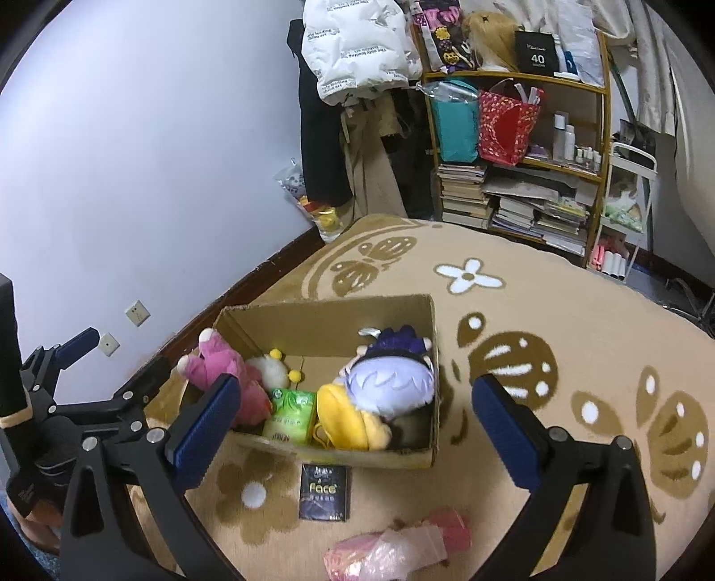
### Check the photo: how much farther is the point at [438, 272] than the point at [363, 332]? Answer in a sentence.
The point at [438, 272] is farther from the camera than the point at [363, 332] by 14.2 cm.

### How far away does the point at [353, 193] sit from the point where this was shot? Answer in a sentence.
The z-distance from the camera to the point at [353, 193] is 111.9 cm.

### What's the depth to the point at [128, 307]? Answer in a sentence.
As far as I can tell, the point at [128, 307] is 82.9 cm from the camera.

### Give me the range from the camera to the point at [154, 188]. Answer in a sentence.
The z-distance from the camera to the point at [154, 188] is 76.8 cm.

